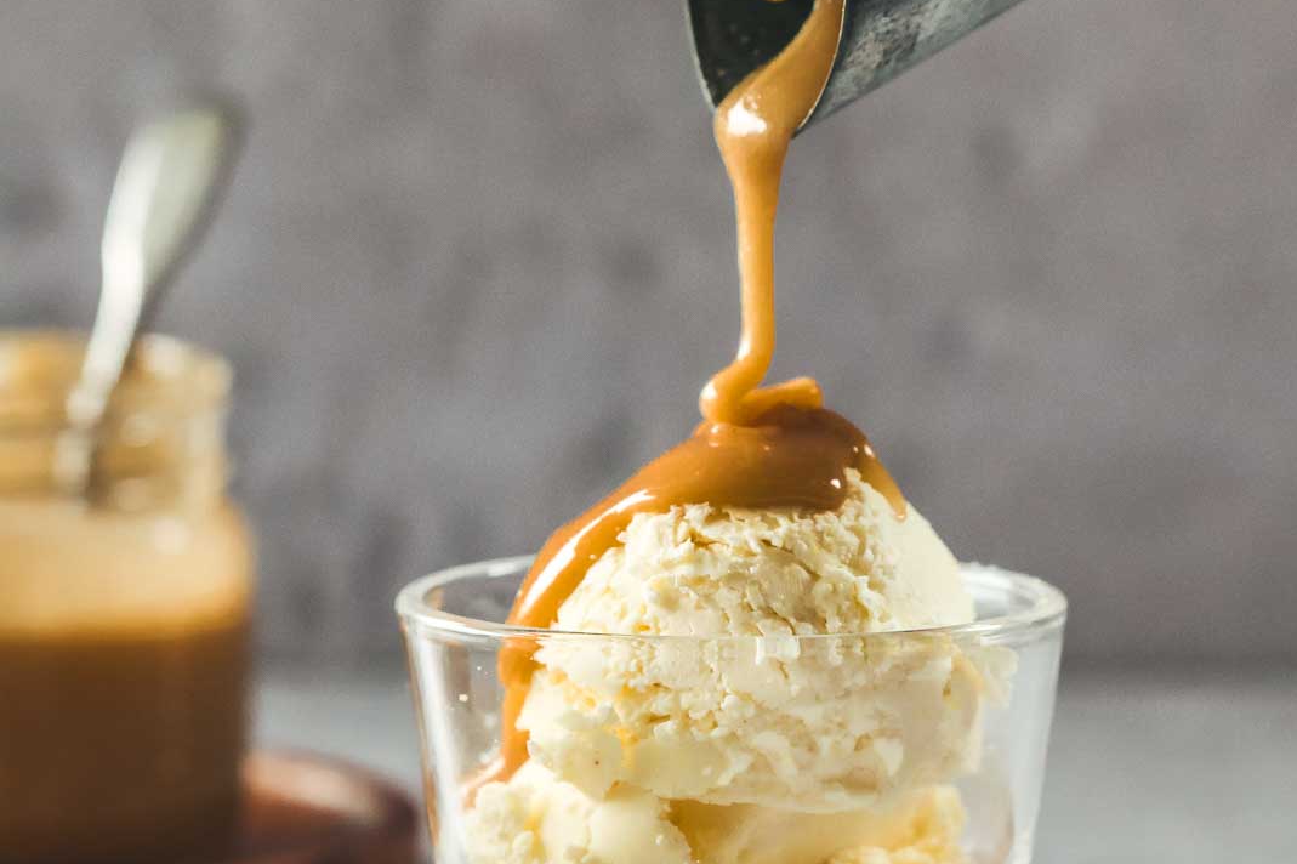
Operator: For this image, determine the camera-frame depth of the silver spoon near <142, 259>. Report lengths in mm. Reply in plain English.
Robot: Along the camera's viewing axis, the silver spoon near <142, 259> is 659mm out.
